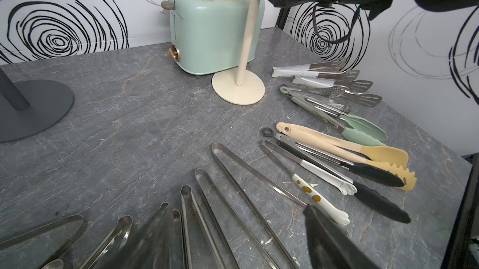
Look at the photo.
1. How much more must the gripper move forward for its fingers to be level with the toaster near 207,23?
33.9 cm
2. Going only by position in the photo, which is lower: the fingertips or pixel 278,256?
pixel 278,256
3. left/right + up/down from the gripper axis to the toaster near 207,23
6.0 cm left, then 7.3 cm up
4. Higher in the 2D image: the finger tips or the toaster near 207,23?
the toaster near 207,23
